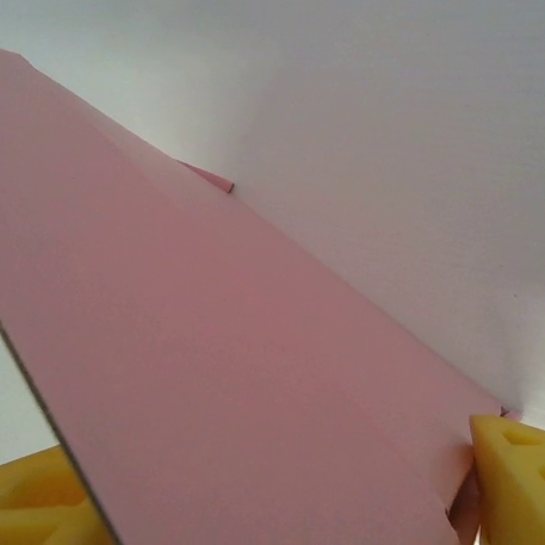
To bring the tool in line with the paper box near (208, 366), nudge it left.
